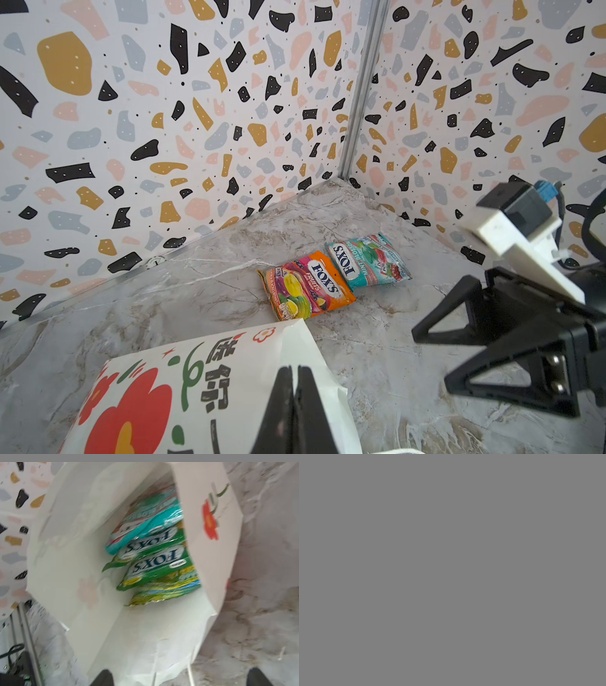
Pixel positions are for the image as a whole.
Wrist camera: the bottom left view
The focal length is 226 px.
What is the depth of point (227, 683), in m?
0.280
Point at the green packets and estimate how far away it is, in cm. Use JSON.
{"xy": [157, 564], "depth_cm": 31.8}
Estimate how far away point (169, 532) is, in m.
0.307
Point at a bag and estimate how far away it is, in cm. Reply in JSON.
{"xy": [71, 568], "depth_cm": 28.2}
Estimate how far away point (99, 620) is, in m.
0.309
